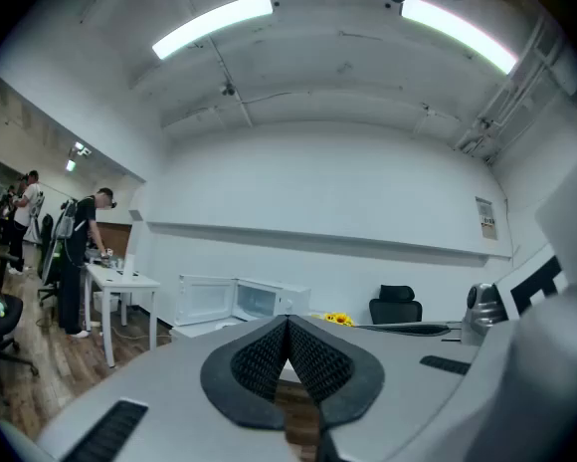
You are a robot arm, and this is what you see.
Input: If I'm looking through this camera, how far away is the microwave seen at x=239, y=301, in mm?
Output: 919
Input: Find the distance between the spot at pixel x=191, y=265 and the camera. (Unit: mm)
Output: 1692
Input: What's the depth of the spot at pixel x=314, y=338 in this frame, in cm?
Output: 7.3
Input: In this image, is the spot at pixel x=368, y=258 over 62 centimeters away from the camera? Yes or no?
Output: Yes.
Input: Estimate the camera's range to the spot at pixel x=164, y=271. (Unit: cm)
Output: 176.9
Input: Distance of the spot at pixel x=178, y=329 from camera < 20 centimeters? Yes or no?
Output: No.
